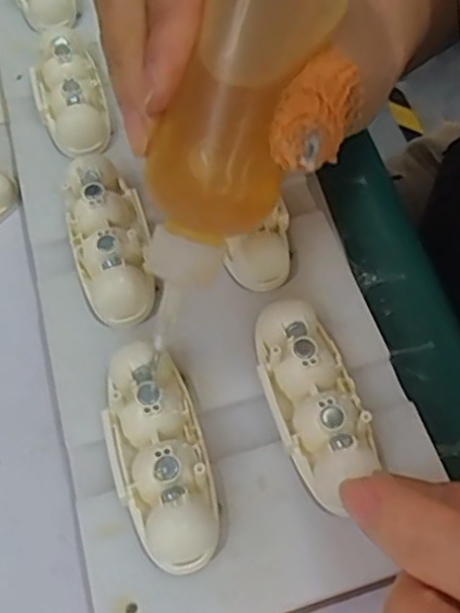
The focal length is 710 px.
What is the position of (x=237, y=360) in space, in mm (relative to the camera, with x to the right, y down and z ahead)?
(2, 16, 219)

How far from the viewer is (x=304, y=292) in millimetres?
231

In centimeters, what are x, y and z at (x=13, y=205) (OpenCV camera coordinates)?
(-8.2, -3.8, 27.0)

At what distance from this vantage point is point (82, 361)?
0.717 ft

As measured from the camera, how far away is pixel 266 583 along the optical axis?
0.19 metres

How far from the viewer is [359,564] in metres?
0.19

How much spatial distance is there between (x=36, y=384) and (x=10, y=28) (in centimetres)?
15.7

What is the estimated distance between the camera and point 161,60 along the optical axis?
16.9 cm

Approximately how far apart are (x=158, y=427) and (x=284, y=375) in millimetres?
39

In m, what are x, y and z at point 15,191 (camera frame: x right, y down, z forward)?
(-0.081, -0.044, 0.269)

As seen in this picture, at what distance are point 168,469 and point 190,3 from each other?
0.12 m

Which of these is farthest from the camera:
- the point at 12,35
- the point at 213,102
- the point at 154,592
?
the point at 12,35

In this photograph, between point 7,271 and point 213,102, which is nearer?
point 213,102

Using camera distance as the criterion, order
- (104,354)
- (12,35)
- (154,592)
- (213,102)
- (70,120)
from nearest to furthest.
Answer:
(213,102) < (154,592) < (104,354) < (70,120) < (12,35)

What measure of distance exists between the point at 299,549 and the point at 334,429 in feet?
0.10

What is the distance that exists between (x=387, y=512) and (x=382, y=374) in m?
0.07

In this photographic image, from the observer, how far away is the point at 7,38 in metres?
0.29

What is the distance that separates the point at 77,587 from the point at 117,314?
7.7 centimetres

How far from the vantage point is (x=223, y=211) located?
177mm

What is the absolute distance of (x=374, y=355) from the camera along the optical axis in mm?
221

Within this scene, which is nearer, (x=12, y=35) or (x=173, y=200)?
(x=173, y=200)

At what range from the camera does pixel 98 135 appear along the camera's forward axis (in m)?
0.26

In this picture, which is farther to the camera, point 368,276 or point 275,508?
point 368,276
